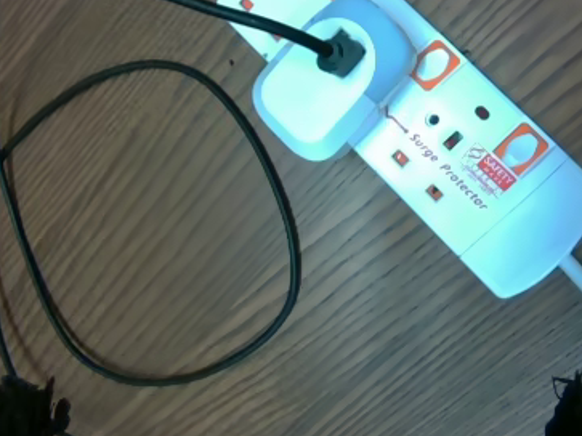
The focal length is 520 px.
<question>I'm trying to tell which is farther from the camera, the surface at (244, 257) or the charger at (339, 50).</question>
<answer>Looks like the surface at (244, 257).</answer>
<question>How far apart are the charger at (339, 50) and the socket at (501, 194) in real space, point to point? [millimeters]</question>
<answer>About 97 millimeters, straight-line.</answer>
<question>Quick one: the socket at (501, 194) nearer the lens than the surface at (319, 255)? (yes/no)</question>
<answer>yes</answer>
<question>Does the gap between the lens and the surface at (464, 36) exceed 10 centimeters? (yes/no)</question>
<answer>yes</answer>
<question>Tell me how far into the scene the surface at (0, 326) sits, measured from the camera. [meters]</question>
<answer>Somewhere near 0.368 meters.</answer>
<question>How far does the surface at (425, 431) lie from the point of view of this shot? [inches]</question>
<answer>It's 11.0 inches away.</answer>
